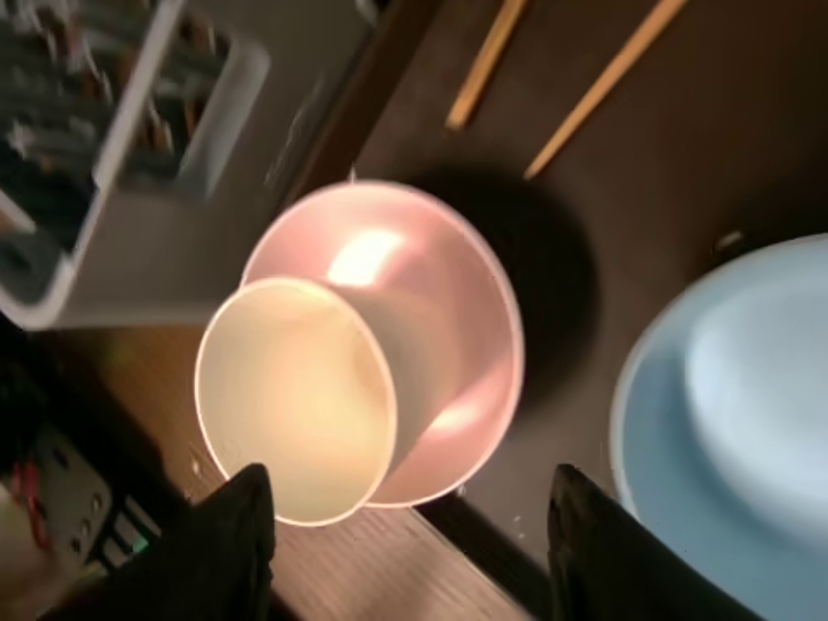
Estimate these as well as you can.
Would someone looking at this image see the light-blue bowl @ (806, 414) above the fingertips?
Yes
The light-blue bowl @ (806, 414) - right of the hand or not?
Yes
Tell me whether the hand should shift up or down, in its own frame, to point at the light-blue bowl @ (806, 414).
Down
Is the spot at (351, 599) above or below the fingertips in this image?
Below
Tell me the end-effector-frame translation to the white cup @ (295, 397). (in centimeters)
Left: 3.7 centimeters, down: 3.5 centimeters, forward: 8.8 centimeters
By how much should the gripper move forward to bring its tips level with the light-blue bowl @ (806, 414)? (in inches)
Roughly 3.4 inches
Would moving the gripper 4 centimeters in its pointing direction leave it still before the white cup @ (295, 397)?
Yes
